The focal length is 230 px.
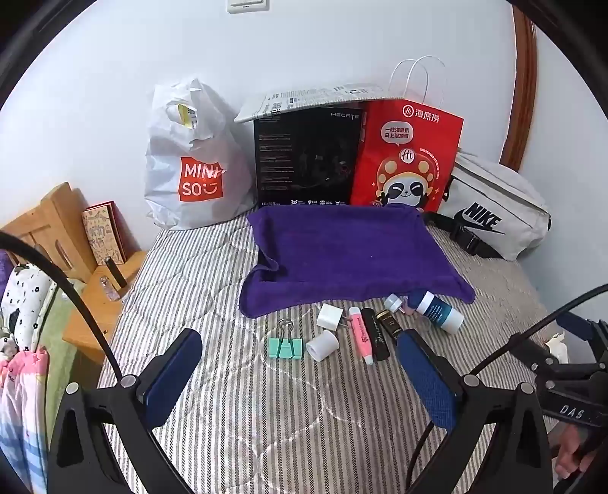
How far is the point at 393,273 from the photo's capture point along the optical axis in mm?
380

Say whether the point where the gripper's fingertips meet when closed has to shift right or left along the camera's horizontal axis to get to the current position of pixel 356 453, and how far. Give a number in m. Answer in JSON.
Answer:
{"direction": "right", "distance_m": 0.063}

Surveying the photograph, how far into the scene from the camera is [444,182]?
45.1cm

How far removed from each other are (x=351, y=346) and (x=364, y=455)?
5.74 inches

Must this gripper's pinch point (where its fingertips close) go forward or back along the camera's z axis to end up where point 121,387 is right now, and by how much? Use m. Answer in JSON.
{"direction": "back", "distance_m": 0.074}

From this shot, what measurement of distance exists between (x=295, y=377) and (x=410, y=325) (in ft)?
0.61

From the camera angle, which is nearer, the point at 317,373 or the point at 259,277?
the point at 317,373

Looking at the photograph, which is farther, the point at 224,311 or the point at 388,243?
the point at 388,243

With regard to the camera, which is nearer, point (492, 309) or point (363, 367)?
point (363, 367)

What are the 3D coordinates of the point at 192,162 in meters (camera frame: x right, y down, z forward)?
(-0.193, -0.181, 0.360)

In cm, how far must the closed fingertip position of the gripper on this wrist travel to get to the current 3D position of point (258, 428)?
17.5

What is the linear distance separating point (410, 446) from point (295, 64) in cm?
67.8

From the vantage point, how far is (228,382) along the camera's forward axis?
0.25 m

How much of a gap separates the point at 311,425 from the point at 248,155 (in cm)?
48.4

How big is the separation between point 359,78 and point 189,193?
43.4cm

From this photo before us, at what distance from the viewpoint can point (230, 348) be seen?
0.28 metres

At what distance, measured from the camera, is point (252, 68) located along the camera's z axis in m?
0.37

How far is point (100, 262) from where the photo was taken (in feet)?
2.02

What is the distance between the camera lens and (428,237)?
41.3cm

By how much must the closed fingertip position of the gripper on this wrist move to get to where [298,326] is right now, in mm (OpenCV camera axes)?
(-2, 52, 181)

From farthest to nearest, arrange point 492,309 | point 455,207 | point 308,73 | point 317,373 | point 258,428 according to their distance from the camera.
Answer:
point 455,207
point 308,73
point 492,309
point 317,373
point 258,428

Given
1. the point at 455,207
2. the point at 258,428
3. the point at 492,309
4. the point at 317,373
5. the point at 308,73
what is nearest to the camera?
the point at 258,428

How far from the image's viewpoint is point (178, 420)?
20.4 centimetres

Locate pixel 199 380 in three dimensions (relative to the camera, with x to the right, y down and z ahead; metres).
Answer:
(-0.125, 0.147, 0.247)

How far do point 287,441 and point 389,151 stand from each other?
0.51m

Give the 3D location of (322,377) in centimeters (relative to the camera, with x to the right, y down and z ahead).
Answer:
(2.8, 13.9, 25.9)

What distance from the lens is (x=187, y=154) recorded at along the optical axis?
1.129 ft
